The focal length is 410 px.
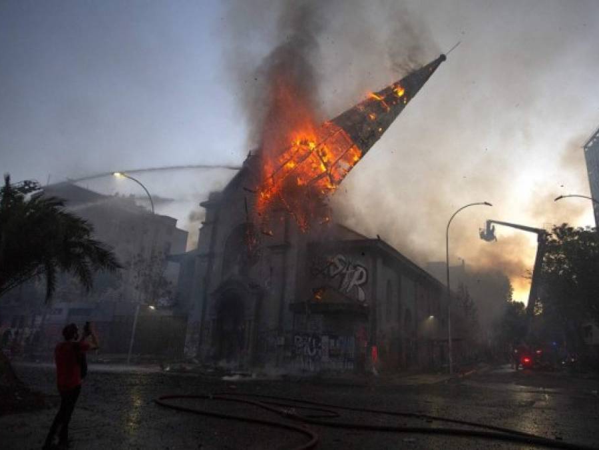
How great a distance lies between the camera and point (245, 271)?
95.8ft

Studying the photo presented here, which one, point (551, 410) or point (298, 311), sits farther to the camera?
point (298, 311)

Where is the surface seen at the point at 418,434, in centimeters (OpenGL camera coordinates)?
(241, -422, -827)

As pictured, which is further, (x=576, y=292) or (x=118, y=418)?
(x=576, y=292)

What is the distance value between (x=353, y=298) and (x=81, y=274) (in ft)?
58.6

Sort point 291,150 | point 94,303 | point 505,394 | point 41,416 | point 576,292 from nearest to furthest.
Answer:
point 41,416
point 505,394
point 291,150
point 576,292
point 94,303

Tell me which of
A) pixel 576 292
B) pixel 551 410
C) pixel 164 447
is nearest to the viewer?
pixel 164 447

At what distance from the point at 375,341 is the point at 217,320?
36.0 feet

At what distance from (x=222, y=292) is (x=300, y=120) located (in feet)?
42.8

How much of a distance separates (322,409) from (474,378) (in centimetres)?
2120

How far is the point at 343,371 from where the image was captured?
25002mm

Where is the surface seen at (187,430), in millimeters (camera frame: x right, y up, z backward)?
(-2228, -4070, -8113)

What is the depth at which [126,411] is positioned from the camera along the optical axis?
33.2 feet

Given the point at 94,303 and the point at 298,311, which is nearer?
the point at 298,311

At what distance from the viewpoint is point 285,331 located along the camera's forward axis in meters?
26.3

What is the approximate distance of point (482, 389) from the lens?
19662 millimetres

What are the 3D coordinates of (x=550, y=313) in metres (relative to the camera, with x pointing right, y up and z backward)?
(27.64, -9.76, -45.29)

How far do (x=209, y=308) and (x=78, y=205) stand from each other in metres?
58.4

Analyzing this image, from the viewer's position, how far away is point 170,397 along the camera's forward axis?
39.5ft

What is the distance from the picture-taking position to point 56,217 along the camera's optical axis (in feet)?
37.6

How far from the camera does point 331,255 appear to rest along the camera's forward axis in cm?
2850

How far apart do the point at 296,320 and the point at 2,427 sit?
19570 mm

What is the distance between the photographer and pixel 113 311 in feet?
131
